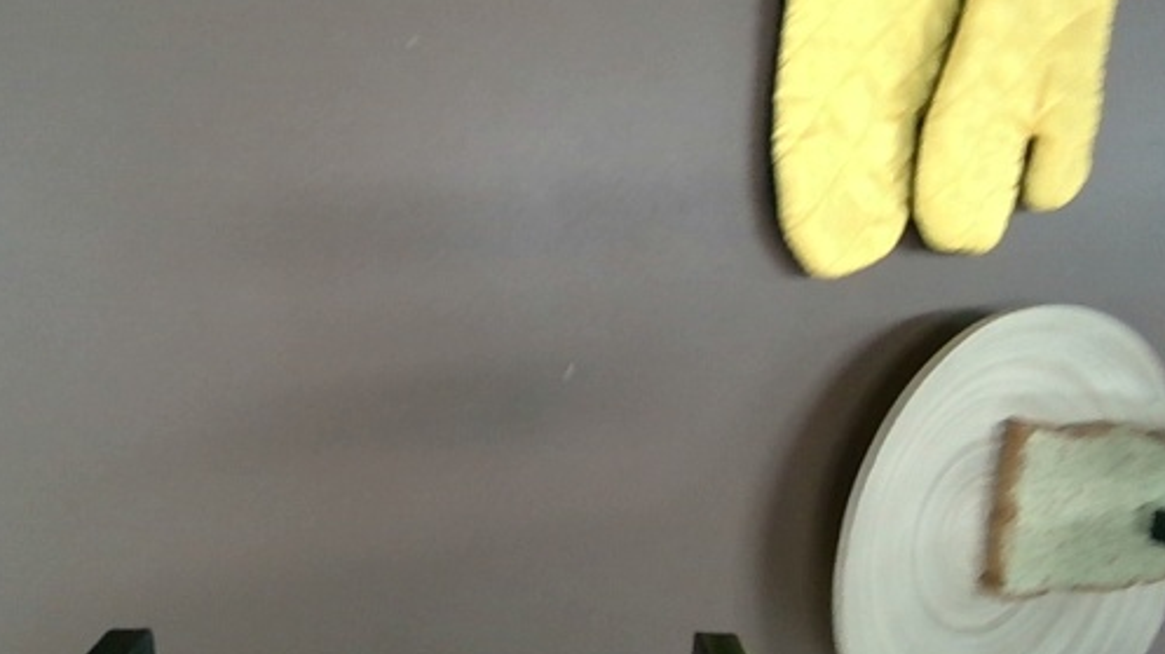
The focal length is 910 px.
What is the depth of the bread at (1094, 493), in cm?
61.9
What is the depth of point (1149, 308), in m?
0.651
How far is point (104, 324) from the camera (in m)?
0.385
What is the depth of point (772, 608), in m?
0.544
